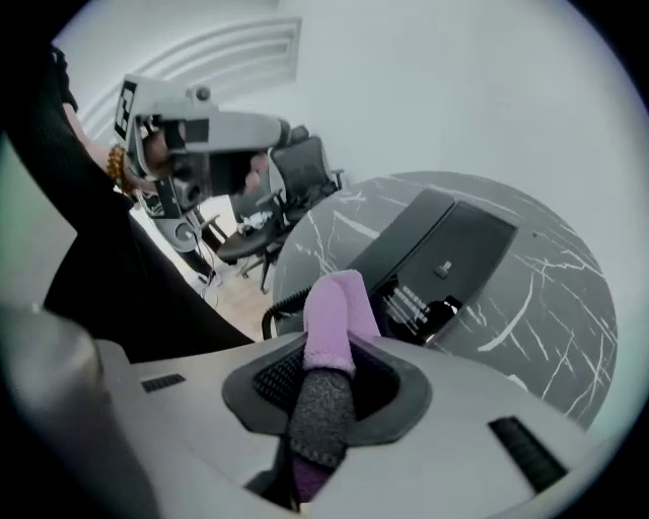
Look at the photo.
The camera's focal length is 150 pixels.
From the look of it, point <265, 364> is 6.1 cm from the camera.
The range from the camera to the desk phone at <446, 249> is 12.3 cm.
The camera sees point <234, 313> at a depth of 114.0 cm.
